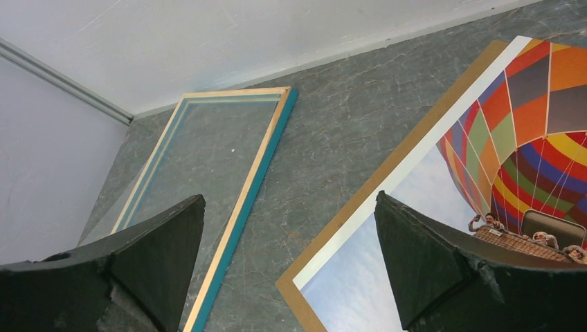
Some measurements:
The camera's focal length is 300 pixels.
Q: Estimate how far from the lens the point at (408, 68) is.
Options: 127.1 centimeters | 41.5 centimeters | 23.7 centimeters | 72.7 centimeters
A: 41.5 centimeters
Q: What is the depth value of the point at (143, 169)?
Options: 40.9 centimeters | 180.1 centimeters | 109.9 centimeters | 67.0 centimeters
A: 67.0 centimeters
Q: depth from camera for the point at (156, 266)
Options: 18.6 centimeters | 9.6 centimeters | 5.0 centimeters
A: 9.6 centimeters
